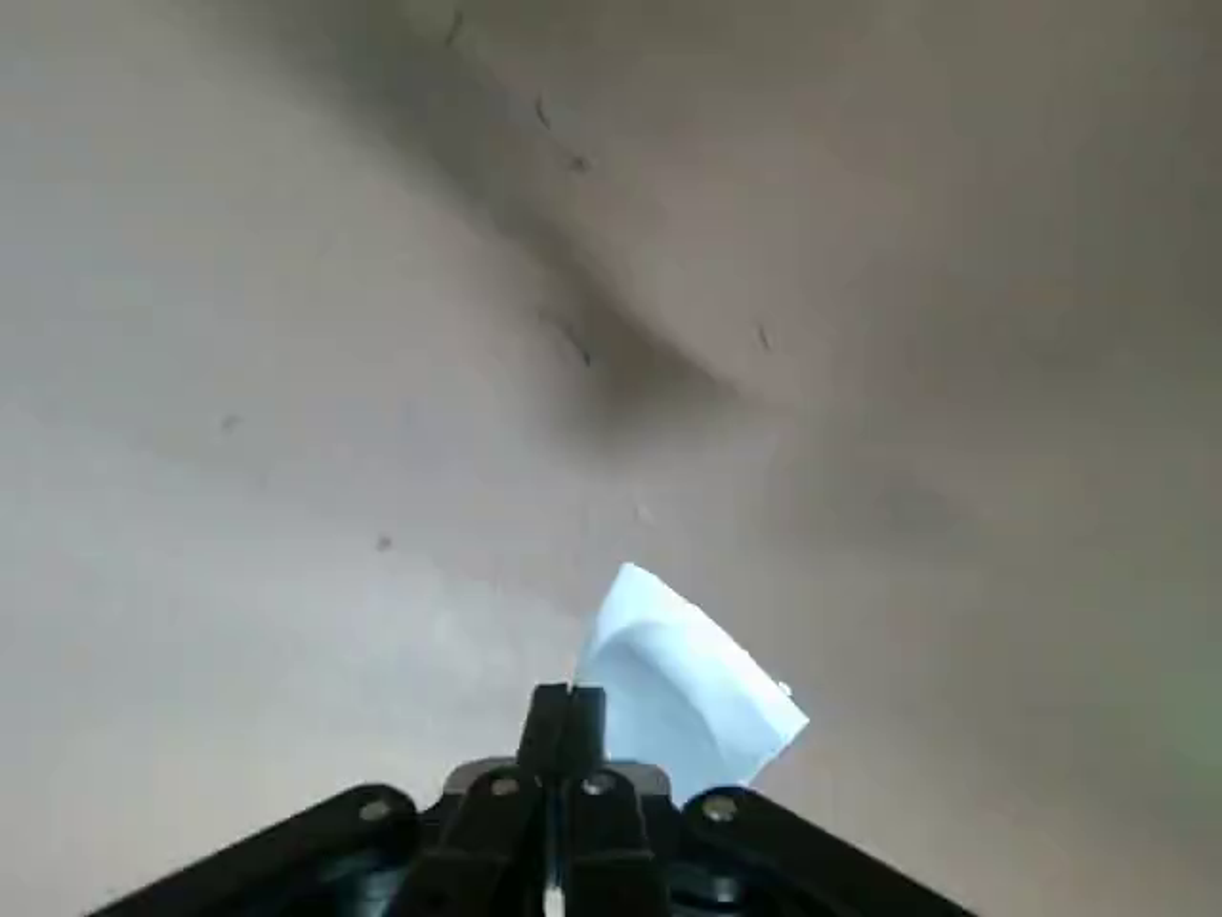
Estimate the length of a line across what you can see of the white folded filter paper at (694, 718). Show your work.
Real size ≈ 5.2 cm
Opposite edges: (592, 627), (757, 774)
Size in the image = √((757 − 592)² + (774 − 627)²) = 221 px
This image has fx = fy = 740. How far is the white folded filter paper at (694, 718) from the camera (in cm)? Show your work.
Depth = focal length × real size / size in the image = 740 × 5.2 / 221 = 17.4 cm
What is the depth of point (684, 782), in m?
0.170
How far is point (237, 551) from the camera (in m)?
0.222
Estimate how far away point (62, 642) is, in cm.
22.3
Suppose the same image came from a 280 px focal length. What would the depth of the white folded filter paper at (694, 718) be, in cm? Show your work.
Depth = focal length × real size / size in the image = 280 × 5.2 / 221 = 6.6 cm
